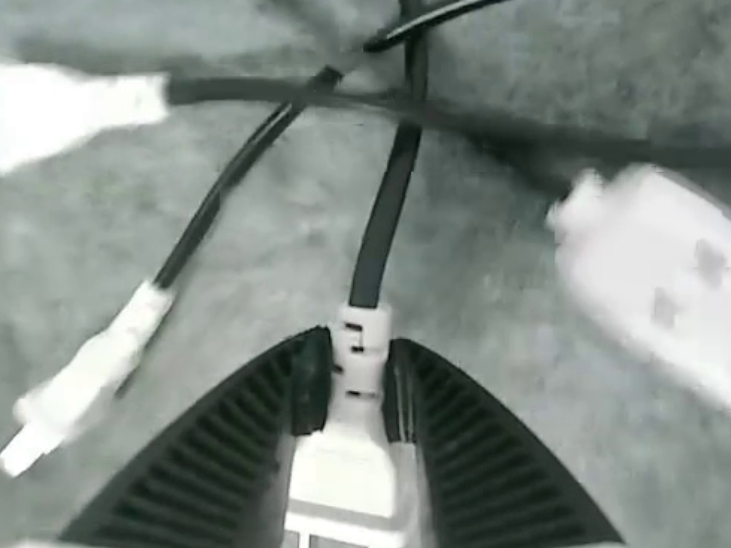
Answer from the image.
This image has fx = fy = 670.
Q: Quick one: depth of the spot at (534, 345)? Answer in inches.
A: Somewhere near 5.9 inches.
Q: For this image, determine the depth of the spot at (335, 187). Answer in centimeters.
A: 14.6 centimeters.
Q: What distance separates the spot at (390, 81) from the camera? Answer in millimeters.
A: The spot at (390, 81) sits about 138 millimeters away.
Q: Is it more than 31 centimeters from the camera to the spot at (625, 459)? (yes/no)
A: No
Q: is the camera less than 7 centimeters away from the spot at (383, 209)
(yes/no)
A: No
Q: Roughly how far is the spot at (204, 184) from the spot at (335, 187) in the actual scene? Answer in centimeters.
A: Just about 2.9 centimeters.
